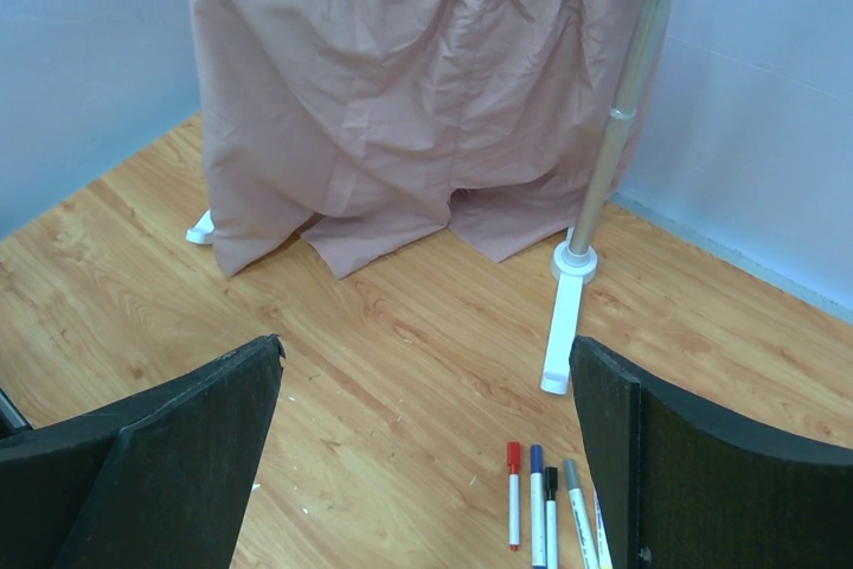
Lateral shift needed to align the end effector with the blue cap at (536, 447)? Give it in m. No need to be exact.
right by 0.10 m
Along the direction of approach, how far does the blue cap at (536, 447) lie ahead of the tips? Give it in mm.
approximately 138 mm
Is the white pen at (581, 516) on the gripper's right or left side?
right
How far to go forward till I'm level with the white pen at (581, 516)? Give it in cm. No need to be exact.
approximately 7 cm
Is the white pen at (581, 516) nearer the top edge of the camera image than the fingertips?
no
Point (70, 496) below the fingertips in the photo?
yes
